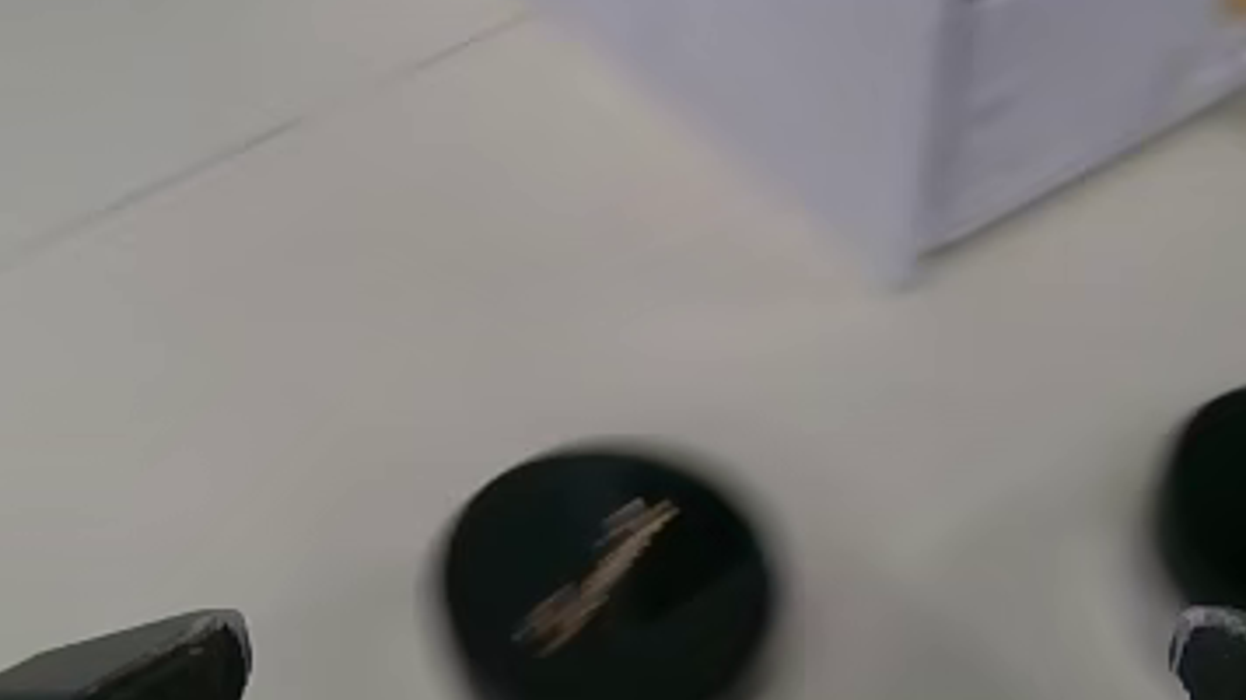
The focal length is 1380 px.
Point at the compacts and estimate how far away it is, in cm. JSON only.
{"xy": [610, 607], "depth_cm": 20.1}
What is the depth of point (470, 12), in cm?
35.2
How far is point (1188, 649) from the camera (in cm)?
9.9
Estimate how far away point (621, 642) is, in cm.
19.6
